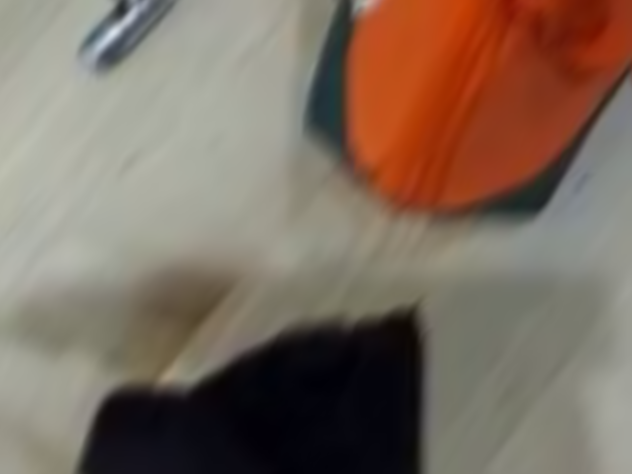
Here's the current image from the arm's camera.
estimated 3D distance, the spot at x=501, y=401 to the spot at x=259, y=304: 0.077 m
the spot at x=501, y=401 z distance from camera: 0.345 m
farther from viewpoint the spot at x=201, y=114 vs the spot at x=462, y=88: the spot at x=201, y=114
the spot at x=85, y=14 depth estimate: 0.360 m
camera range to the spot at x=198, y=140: 0.355 m
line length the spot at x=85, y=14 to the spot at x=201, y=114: 0.046 m
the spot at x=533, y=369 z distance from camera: 0.346 m
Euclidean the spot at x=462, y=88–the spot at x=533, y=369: 0.104 m
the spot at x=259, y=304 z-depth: 0.348 m
